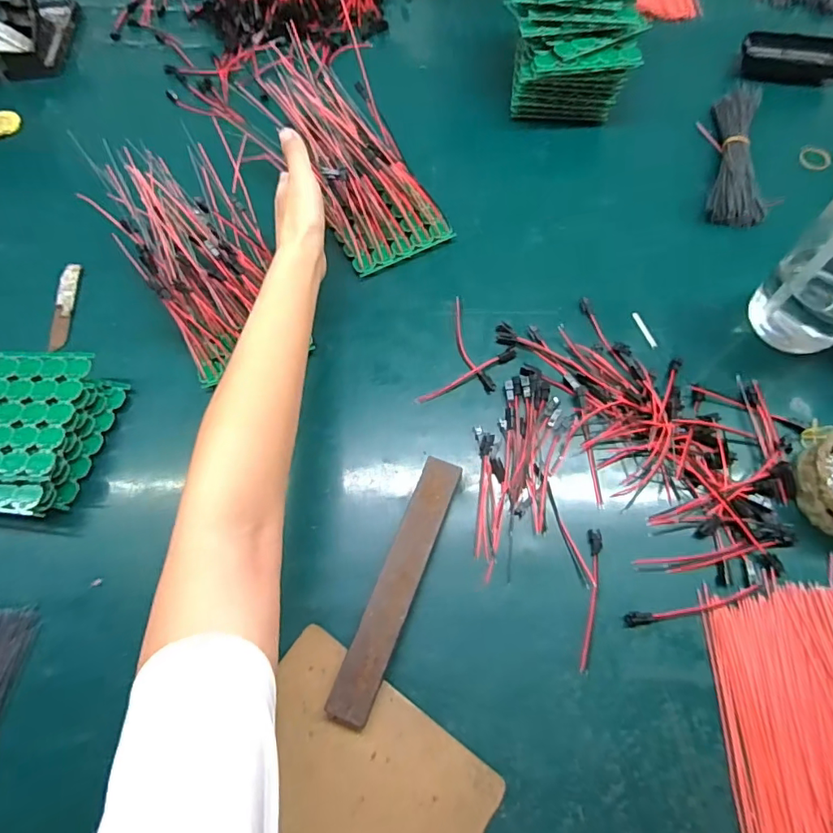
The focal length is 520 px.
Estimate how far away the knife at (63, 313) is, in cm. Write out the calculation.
Edge pixels: (73, 264), (55, 351)
True size across the line of sight ≈ 9.0 cm
Size in pixels = √((73 − 55)² + (351 − 264)²) = 89 px
Depth = focal length × true size / size in pixels = 520 × 9.0 / 89 = 52.6 cm
